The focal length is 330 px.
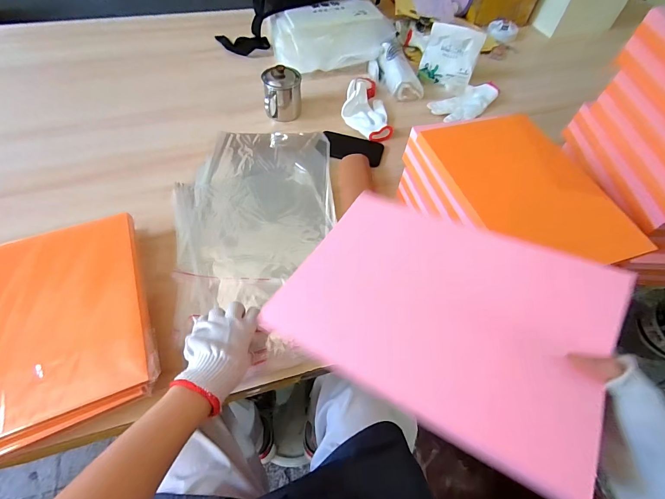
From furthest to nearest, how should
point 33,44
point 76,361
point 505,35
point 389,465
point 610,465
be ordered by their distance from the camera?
point 505,35
point 33,44
point 389,465
point 76,361
point 610,465

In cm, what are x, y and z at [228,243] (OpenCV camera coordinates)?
(-19.0, -1.1, 59.7)

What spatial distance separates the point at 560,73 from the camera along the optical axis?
110.6cm

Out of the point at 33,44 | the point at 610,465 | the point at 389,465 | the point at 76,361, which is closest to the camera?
the point at 610,465

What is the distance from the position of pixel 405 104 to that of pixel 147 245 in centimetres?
69.1

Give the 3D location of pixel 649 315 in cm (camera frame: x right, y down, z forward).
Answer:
(124.6, 26.1, 129.0)

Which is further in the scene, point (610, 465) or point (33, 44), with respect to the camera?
point (33, 44)

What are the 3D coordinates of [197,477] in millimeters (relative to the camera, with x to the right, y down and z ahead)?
(-194, 328, 473)

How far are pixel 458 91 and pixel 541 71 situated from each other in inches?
20.67

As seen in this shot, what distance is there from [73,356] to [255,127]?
1.966ft

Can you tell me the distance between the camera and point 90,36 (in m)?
0.73

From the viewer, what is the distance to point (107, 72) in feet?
2.39

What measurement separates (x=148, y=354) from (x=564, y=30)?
1405mm

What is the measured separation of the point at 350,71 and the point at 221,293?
70.5 cm

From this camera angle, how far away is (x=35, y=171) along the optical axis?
0.67 metres

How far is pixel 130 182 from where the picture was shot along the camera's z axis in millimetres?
686

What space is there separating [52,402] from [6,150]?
1.867ft

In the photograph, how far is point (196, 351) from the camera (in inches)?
16.16

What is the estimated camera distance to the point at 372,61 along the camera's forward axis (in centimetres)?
88.3

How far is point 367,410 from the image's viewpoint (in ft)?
1.70

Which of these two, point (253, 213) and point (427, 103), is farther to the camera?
point (427, 103)

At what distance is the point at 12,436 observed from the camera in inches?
14.82

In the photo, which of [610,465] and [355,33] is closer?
[610,465]
